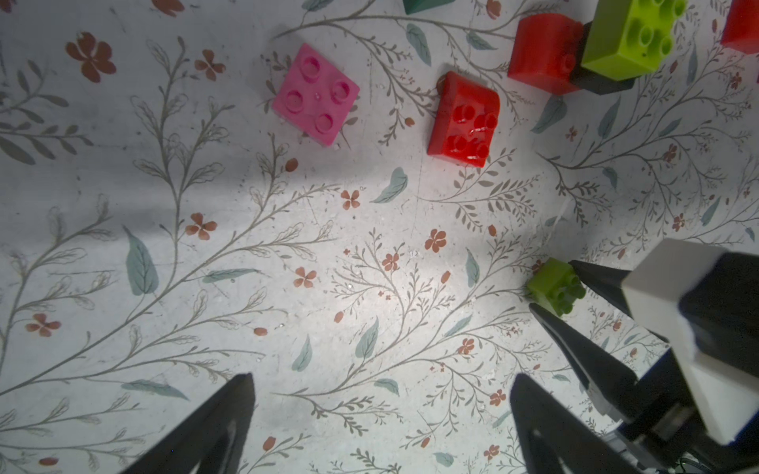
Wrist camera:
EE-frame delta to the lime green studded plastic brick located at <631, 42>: 12.4 cm right, 10.9 cm up, 9.3 cm forward
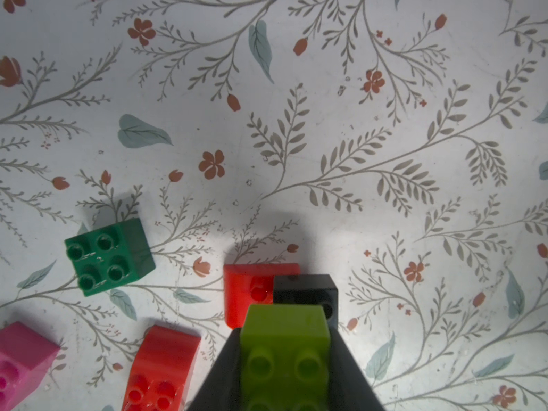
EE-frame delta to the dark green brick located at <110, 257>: 9.4 cm left, 0.8 cm up, 3.9 cm forward
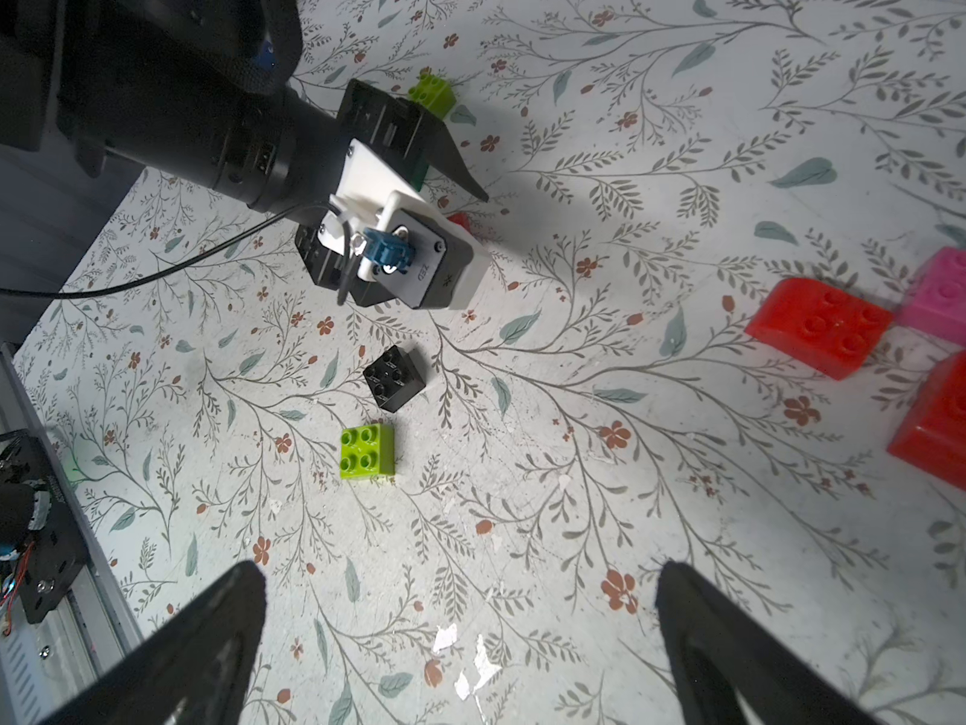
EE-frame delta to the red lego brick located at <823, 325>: 17.3 cm right, 1.2 cm up, 12.1 cm forward
